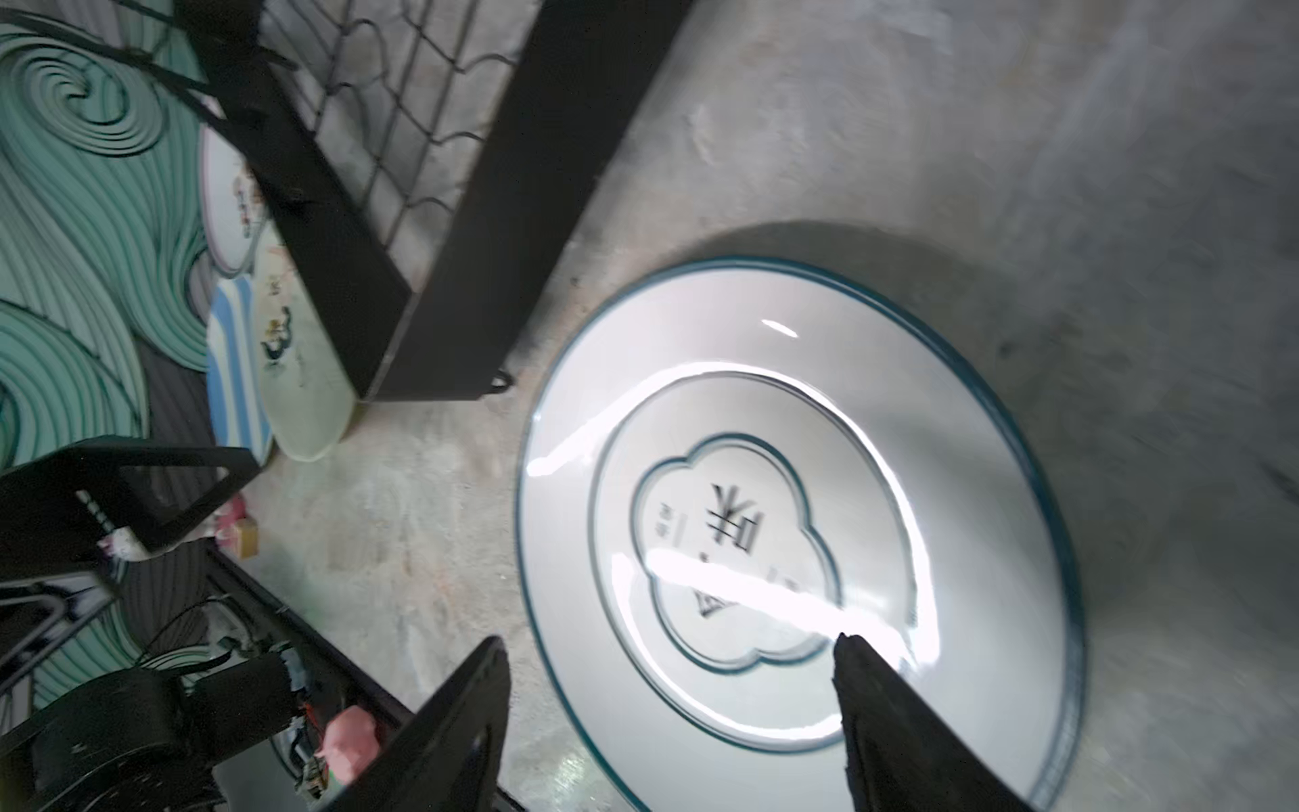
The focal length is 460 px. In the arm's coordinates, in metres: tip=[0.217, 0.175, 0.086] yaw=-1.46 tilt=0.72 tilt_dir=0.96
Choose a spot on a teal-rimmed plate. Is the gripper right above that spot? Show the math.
Teal-rimmed plate: pixel (793, 520)
Spot straight below the gripper: (790, 544)
Gap right in the image ≈ 0.001 m
Gap up in the image ≈ 0.008 m
Image right, in the arm's axes = (cos(yaw), sin(yaw)) = (cos(-1.46), sin(-1.46)) = (0.111, -0.994)
Image up, in the arm's axes = (-sin(yaw), cos(yaw)) = (0.994, 0.111)
Move = gap right × image right + gap up × image up = 0.001 × (0.111, -0.994) + 0.008 × (0.994, 0.111) = (0.008, 0.000) m
Target = tip + move = (0.217, 0.175) + (0.008, 0.000) = (0.225, 0.175) m
Length of the move = √(0.008² + 0.000²) = 0.008 m
Lined up (within 0.02 m)? 0.008 < 0.02, so yes
